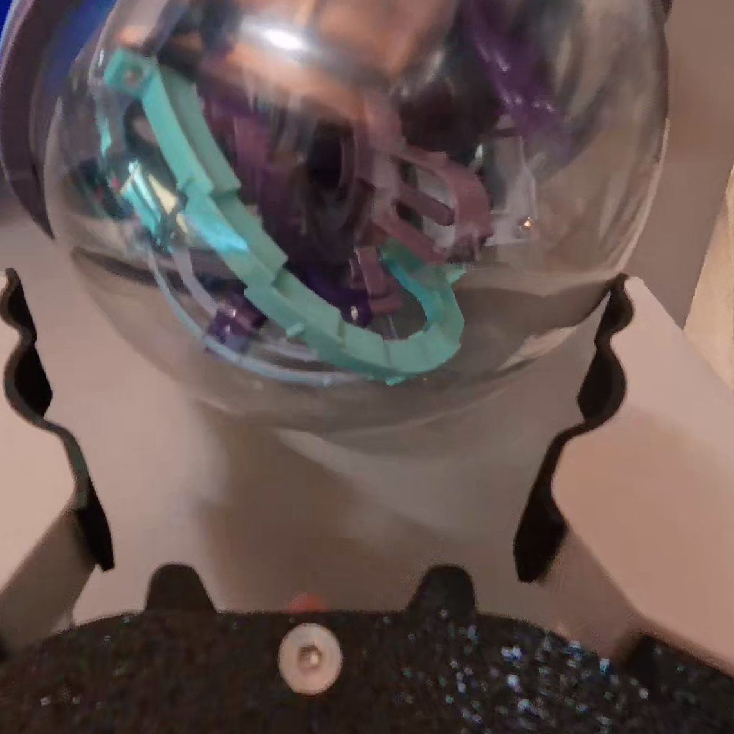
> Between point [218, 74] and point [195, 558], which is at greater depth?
point [195, 558]
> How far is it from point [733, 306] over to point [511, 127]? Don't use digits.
two hundred forty-seven millimetres
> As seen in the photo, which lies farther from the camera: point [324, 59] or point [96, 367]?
point [96, 367]
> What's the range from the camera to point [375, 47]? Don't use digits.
eighty-two millimetres
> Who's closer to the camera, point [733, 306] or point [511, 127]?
point [511, 127]
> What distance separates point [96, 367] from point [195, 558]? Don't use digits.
eighty-eight millimetres
